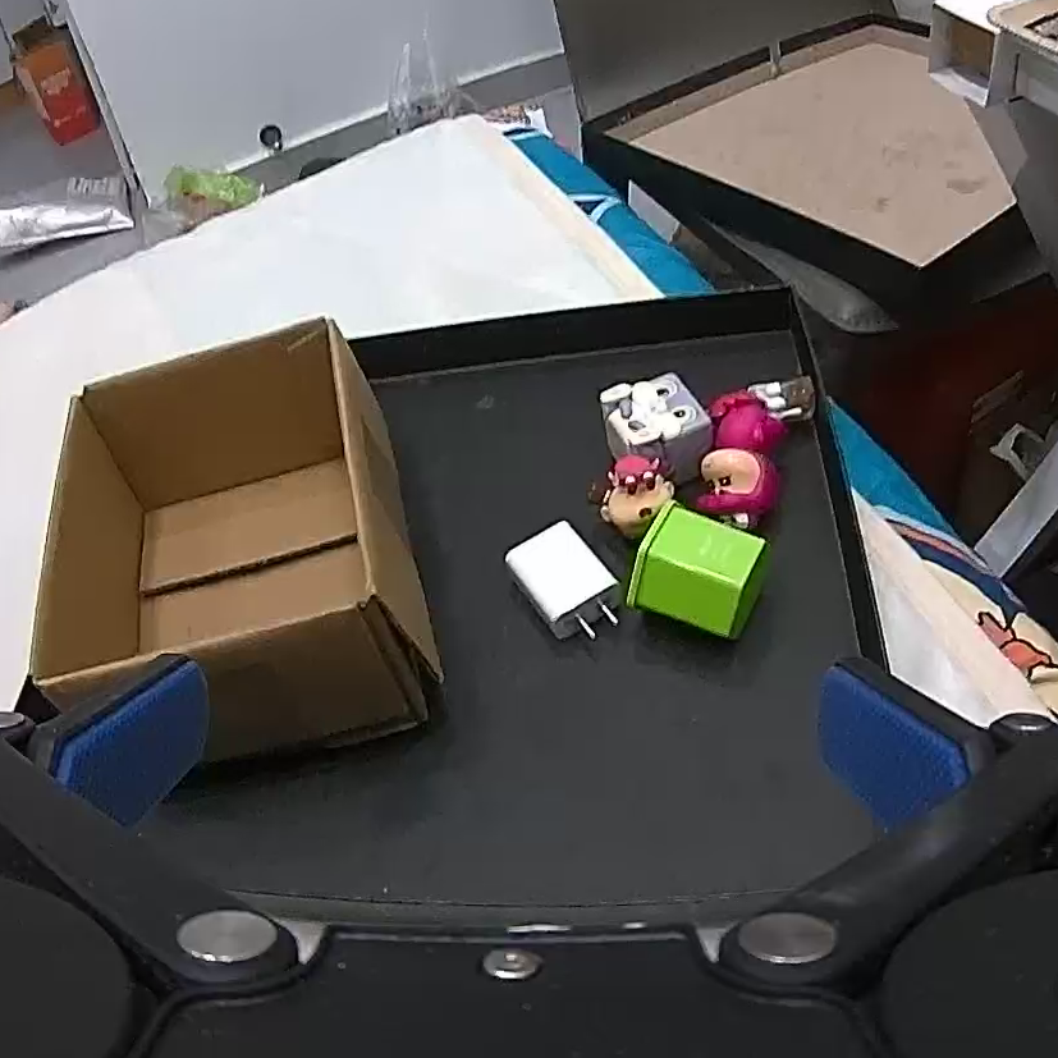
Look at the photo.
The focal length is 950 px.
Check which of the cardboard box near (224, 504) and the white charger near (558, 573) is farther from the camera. cardboard box
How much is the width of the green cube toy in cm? 5.6
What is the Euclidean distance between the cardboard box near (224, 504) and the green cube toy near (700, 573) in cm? 28.3
